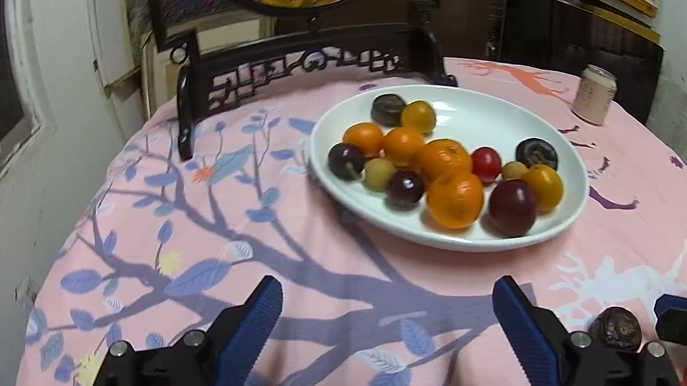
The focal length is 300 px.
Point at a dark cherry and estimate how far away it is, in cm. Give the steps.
Position in the image: (406, 186)
Edge pixels: (395, 205), (415, 172)
Size in pixels = sqrt((415 - 395)^2 + (205 - 172)^2) = 39 px
Real size: about 2.8 cm
Depth = focal length * real size / size in pixels = 300 * 2.8 / 39 = 21.5 cm
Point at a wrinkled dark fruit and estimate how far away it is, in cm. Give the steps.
Position in the image: (344, 157)
Edge pixels: (328, 155), (363, 167)
Size in pixels = sqrt((363 - 328)^2 + (167 - 155)^2) = 37 px
Real size: about 2.9 cm
Depth = focal length * real size / size in pixels = 300 * 2.9 / 37 = 23.5 cm
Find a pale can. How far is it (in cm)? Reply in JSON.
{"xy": [596, 92], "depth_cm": 36.2}
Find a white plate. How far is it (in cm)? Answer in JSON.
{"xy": [473, 118], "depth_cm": 33.5}
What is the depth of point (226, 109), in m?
0.345
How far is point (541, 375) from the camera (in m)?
0.066
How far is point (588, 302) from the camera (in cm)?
16.9
